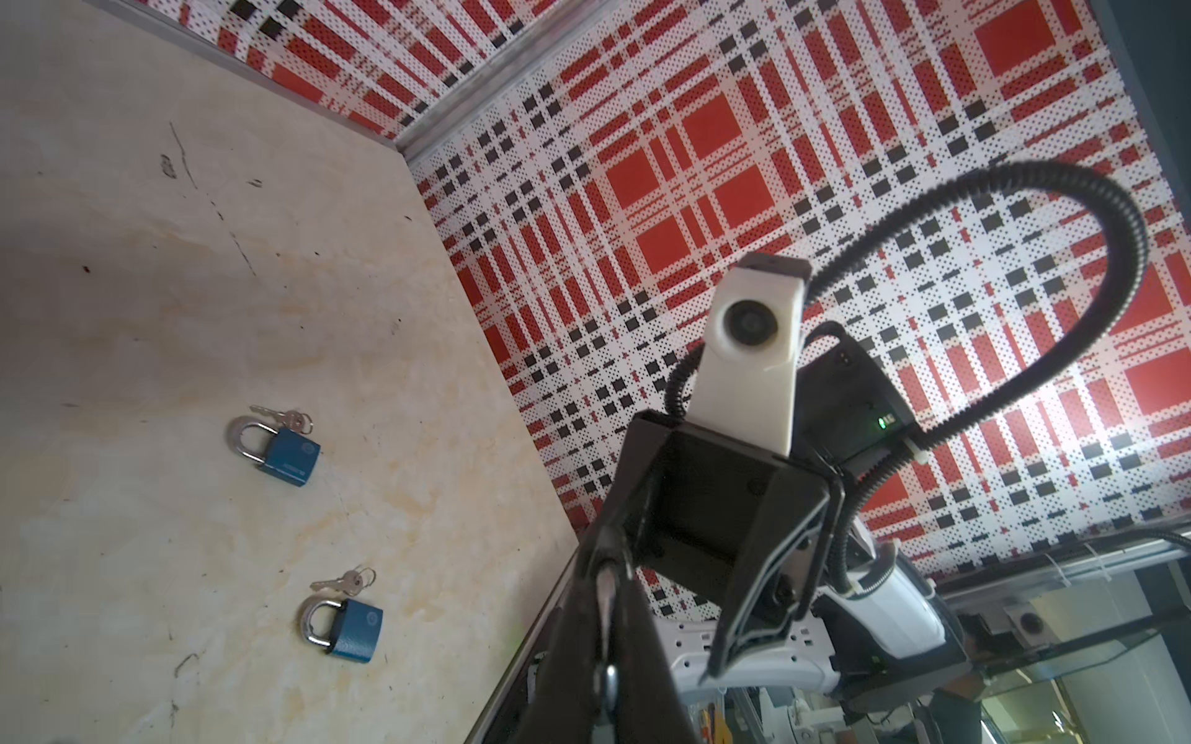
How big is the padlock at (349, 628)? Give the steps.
Physical size ≈ 5.9 cm
Opposite edges: (302, 616), (378, 636)
Size in pixels = √((378 - 302)² + (636 - 616)²) = 79 px
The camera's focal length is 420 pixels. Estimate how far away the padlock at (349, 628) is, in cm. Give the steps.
Distance = focal length · physical size / size in pixels = 420 · 5.9 / 79 = 31.4 cm
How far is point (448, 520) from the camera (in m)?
0.48
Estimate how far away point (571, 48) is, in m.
0.69
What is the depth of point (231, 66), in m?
0.49
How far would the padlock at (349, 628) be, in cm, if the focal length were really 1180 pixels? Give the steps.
Distance = focal length · physical size / size in pixels = 1180 · 5.9 / 79 = 88.1 cm
